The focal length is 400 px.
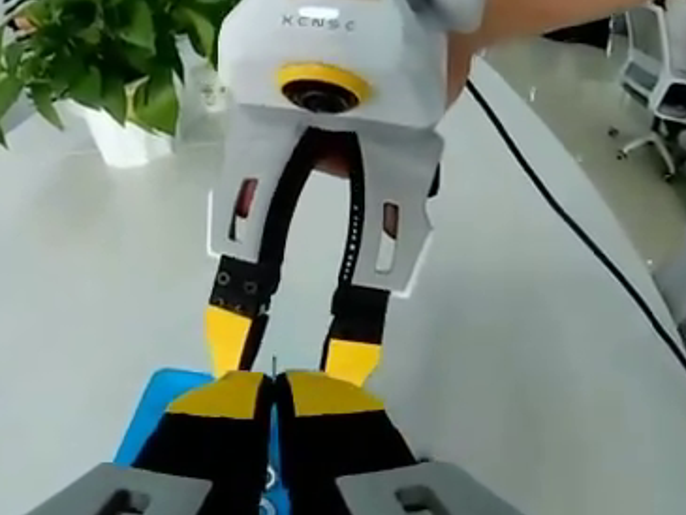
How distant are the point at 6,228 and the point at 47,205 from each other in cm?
7.3

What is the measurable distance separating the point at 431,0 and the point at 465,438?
0.773 ft

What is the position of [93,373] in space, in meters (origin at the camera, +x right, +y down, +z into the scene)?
(-0.189, 0.100, 0.259)

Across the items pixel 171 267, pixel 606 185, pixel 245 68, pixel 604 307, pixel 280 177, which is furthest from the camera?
pixel 606 185

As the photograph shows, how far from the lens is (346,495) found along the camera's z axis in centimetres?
5.8

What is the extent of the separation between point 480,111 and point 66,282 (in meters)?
0.624

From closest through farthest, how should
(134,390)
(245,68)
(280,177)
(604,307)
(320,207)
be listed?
(245,68) < (280,177) < (134,390) < (604,307) < (320,207)

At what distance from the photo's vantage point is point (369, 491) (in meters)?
0.059

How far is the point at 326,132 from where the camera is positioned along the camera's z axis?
15.6cm

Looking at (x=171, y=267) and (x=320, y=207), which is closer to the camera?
(x=171, y=267)

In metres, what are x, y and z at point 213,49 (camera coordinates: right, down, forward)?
(-0.153, -0.252, 0.417)

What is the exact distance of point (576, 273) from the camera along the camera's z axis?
32.2 cm

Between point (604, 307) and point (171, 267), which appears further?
point (171, 267)

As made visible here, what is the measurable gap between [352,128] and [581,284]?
279 millimetres

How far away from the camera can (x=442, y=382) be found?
260 millimetres

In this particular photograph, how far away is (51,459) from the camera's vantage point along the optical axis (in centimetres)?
19.8

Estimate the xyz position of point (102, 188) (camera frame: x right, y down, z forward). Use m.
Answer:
(-0.328, -0.087, 0.467)

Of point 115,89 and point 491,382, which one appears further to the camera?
point 115,89

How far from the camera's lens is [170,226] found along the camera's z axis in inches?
15.73

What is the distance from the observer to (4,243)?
0.379 metres

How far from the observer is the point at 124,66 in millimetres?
374

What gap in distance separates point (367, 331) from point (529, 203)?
32.3 centimetres

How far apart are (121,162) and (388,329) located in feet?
1.506
